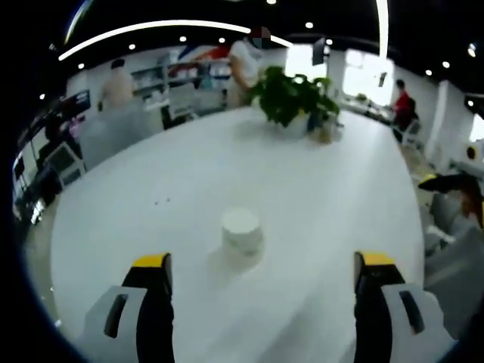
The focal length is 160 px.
In the comparison between the upside-down paper cup at (242, 230) and the white table at (190, 174), the closer to the camera is the upside-down paper cup.
distance from the potted plant at (292, 97) to the upside-down paper cup at (242, 230) is roughly 49.9 centimeters
Straight-line distance, the white table at (190, 174) to pixel (228, 219): 28.3 centimeters.
From the camera's viewpoint, the farther of the potted plant at (292, 97) and pixel (181, 196) is the potted plant at (292, 97).
